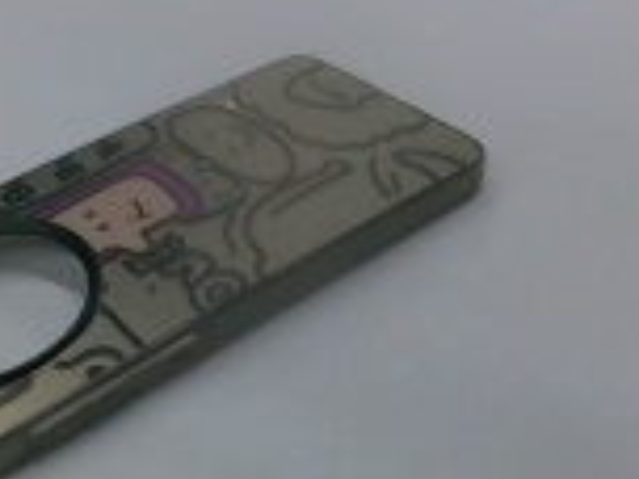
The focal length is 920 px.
Query: Give me the depth of the case at pixel x=174, y=250. A rough figure will do.
Result: 22 cm.
Query: Give me the depth of pixel x=313, y=149. A rough figure will do.
Result: 25 cm.
Query: Give me the depth of pixel x=342, y=296. A rough figure will do.
Result: 22 cm.
Query: Give me the depth of pixel x=229, y=69. A rough figure will do.
Result: 30 cm.
Query: Give me the depth of pixel x=275, y=144. A rough figure will do.
Result: 25 cm.
Query: Give me the depth of pixel x=636, y=367. A rough figure will do.
Result: 20 cm.
Query: Roughly how far is pixel x=388, y=346 from the case at pixel x=174, y=250 in the actual scene? A rough figure will do.
Result: 6 cm.
